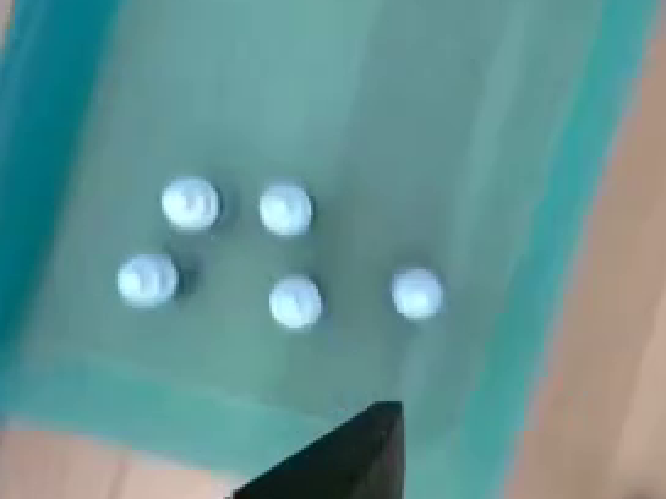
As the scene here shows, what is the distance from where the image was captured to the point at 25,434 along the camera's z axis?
0.327 m

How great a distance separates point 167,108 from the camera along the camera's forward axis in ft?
1.058

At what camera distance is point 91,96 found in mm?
322

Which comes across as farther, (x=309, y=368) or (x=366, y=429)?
(x=309, y=368)

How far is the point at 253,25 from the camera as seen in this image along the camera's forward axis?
12.60 inches

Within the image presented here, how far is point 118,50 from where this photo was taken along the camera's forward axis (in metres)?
0.323

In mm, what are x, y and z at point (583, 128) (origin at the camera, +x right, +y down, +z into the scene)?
(102, -50, 313)

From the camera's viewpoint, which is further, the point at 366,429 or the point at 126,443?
the point at 126,443

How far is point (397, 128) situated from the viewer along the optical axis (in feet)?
1.043

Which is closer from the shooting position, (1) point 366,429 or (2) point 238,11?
(1) point 366,429

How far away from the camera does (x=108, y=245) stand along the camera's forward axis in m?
0.324

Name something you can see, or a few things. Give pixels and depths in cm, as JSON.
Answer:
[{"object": "tray", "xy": [412, 138], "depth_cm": 31.8}]

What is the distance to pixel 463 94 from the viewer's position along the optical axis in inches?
12.44

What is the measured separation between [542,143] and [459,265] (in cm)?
6.0

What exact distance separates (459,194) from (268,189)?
0.076m

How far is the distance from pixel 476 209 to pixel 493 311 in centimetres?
4.2

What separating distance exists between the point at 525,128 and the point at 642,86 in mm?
52

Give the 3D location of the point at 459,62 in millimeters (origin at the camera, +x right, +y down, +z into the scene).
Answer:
(51, -74, 316)
